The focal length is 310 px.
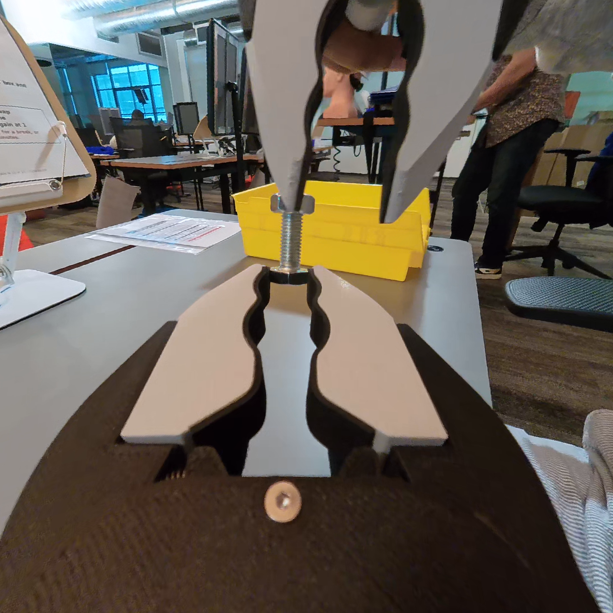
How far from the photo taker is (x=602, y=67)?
0.229m

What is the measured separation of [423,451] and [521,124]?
2.135 meters

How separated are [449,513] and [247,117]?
1.539m

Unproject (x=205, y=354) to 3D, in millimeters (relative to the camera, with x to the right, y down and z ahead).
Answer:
(-27, 13, 82)

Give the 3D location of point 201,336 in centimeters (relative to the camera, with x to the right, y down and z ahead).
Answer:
(-3.0, 0.8, 8.8)

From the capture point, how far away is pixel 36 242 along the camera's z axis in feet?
9.059

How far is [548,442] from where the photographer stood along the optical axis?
344mm

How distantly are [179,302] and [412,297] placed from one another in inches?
11.83

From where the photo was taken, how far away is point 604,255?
2.619 meters

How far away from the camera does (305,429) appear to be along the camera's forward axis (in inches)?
9.04

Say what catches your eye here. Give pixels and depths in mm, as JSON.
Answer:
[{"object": "yellow bin", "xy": [331, 241], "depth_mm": 452}, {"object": "printed sheet", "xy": [167, 231], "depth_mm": 663}, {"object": "office chair", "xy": [579, 305], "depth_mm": 323}, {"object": "silver nut", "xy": [281, 203], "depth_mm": 120}, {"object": "standing person", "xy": [511, 161], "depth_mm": 1744}, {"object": "grey table", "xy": [39, 381], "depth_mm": 260}]

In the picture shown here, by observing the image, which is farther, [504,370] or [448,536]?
[504,370]

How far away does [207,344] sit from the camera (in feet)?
0.279

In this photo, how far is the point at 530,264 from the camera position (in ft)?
7.860

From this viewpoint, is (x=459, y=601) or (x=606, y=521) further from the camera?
(x=606, y=521)

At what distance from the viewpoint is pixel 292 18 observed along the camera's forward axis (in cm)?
9.2

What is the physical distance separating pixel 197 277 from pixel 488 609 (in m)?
0.462

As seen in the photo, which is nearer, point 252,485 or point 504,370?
point 252,485
